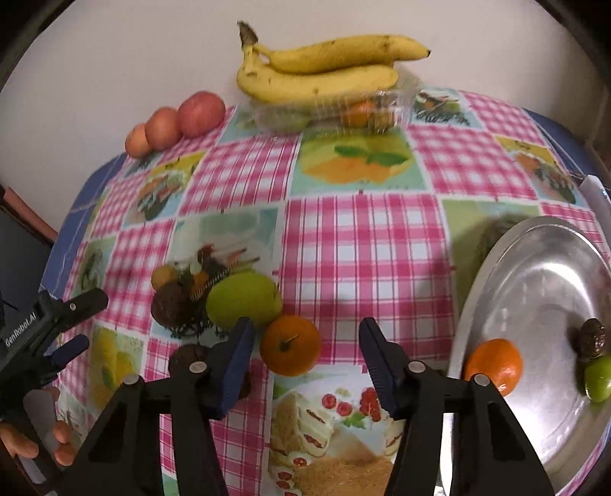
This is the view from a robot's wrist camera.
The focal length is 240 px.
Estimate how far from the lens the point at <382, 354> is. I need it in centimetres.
Roughly 8.2cm.
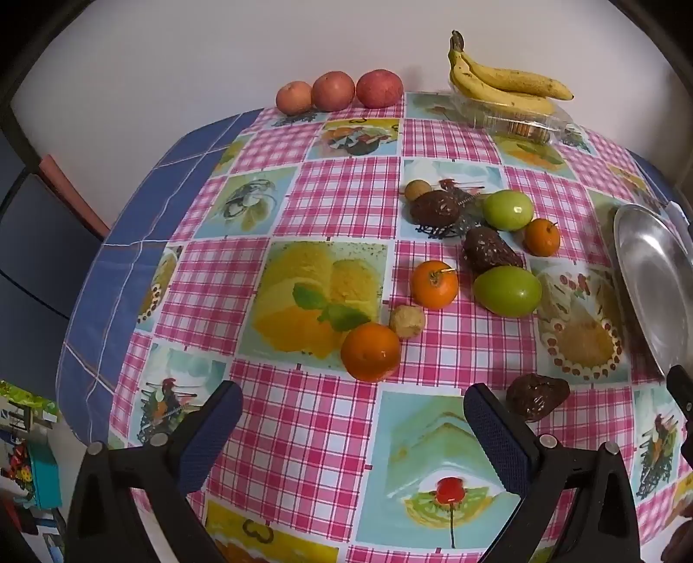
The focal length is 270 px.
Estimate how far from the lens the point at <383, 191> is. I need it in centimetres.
Roughly 26.1cm.
